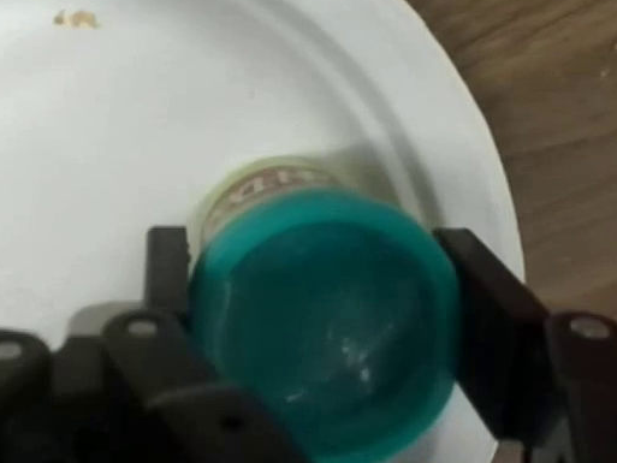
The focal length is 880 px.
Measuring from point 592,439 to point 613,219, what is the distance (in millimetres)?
127

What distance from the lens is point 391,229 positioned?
15.1cm

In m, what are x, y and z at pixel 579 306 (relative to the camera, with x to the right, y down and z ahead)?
(0.063, 0.017, 0.227)

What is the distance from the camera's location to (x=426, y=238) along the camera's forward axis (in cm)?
15.4

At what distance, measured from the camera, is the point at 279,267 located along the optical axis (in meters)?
0.151

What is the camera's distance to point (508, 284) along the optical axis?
14.9cm

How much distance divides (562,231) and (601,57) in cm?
4.1

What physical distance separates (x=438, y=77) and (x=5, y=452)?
11.4 centimetres

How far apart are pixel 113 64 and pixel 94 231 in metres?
0.040

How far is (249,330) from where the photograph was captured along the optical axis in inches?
6.06

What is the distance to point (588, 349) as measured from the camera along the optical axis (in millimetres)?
128

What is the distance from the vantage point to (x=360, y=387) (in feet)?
0.525

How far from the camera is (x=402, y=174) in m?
0.192

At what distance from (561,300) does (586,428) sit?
12.6 centimetres

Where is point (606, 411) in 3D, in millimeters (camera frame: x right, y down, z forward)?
(32, 20, 107)

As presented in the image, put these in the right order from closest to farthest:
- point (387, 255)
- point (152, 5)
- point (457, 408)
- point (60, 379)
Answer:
point (60, 379) < point (387, 255) < point (152, 5) < point (457, 408)

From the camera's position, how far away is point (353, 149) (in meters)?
0.195

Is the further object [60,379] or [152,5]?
[152,5]

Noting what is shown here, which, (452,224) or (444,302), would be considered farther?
(452,224)

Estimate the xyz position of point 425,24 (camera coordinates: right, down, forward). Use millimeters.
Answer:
(25, -45, 195)

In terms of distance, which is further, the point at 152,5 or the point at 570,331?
the point at 152,5

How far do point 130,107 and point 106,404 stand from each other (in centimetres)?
9.2

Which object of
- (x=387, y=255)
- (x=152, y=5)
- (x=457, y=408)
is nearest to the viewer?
(x=387, y=255)
